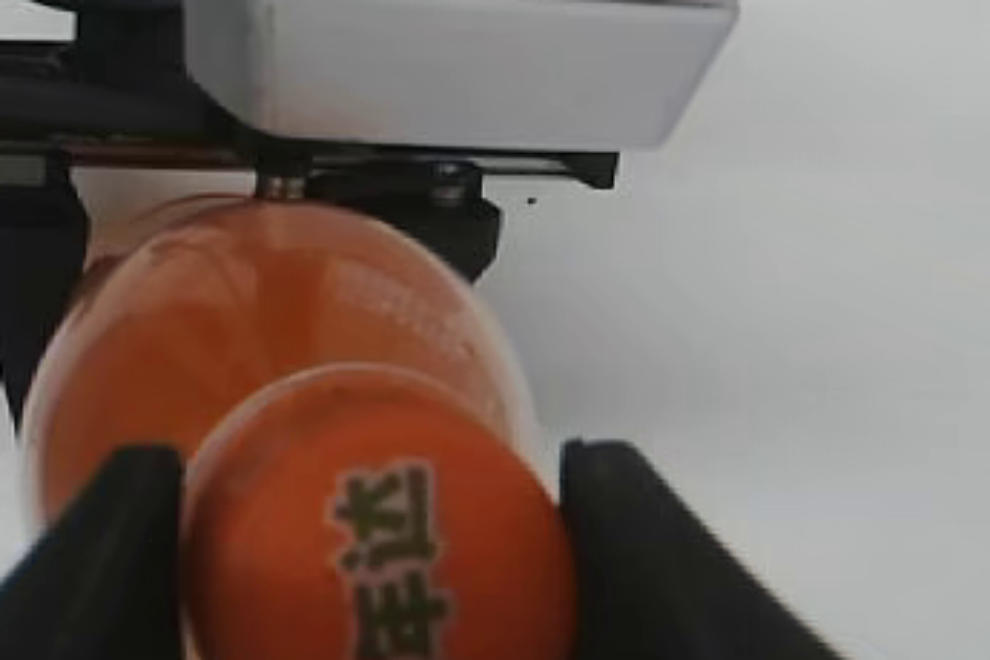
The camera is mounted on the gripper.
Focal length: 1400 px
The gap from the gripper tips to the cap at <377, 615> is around 1.9 cm.
